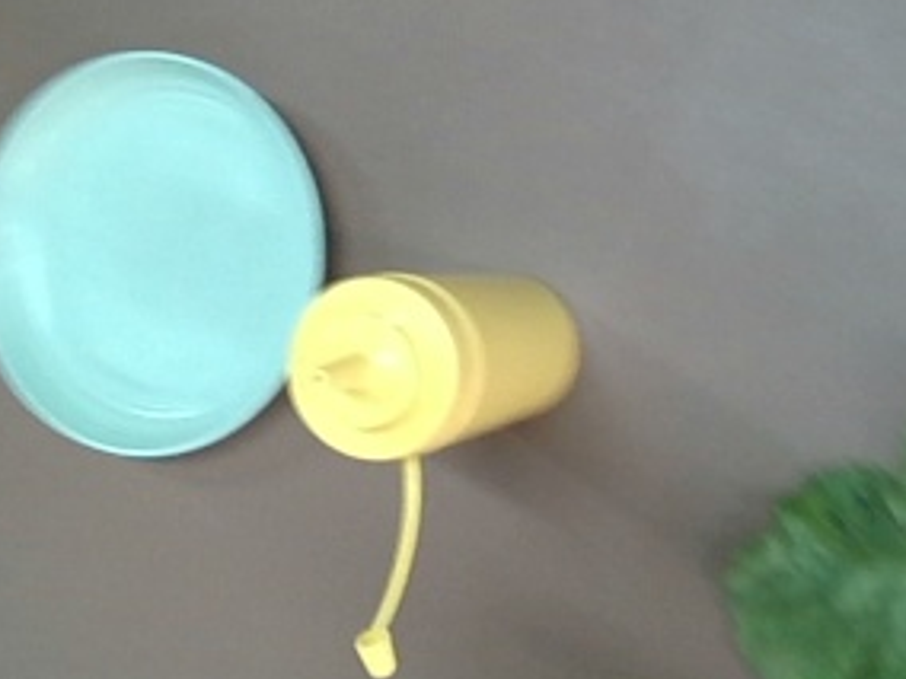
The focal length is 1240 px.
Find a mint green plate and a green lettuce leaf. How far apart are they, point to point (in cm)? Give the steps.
Mint green plate: pixel (148, 211), depth ≈ 62.3 cm
Green lettuce leaf: pixel (888, 604), depth ≈ 49.1 cm
Difference across the image ≈ 36.4 cm
Depth difference = 62.3 - 49.1 = 13.2 cm
Straight-line distance = sqrt(difference across the image^2 + depth difference^2) = sqrt(36.4^2 + 13.2^2) = 38.7 cm
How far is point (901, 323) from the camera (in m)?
0.503
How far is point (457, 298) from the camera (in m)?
0.429
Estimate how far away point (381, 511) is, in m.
0.586
